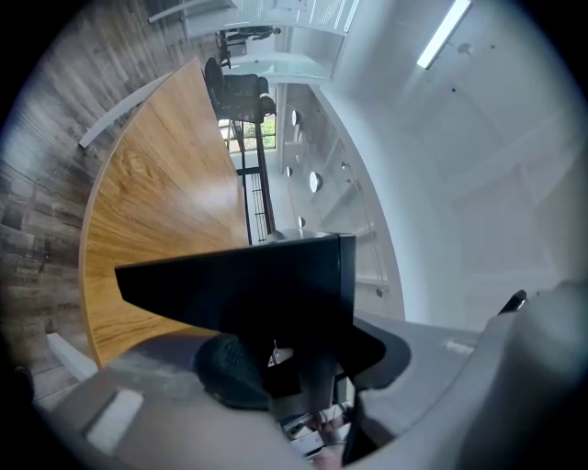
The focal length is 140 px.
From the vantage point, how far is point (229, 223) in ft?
2.181

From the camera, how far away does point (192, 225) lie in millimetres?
339

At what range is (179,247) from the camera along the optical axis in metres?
0.270
